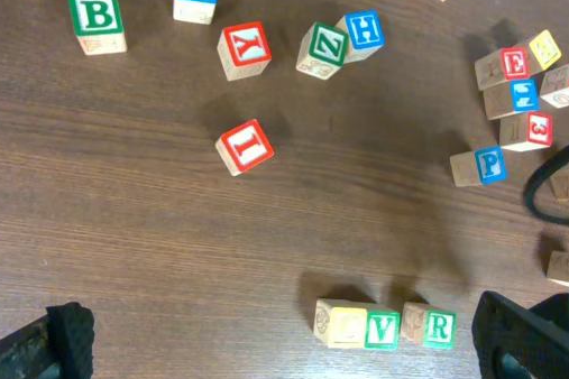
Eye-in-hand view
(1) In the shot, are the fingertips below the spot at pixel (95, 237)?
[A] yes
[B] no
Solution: [A]
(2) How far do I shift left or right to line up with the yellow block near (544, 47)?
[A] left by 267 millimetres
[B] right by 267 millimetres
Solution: [B]
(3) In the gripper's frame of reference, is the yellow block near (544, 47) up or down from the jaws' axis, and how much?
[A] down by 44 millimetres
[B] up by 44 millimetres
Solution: [B]
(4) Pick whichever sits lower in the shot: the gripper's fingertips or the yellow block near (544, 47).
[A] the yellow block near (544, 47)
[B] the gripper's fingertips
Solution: [B]
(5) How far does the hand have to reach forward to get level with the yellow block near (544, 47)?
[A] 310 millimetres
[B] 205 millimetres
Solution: [A]
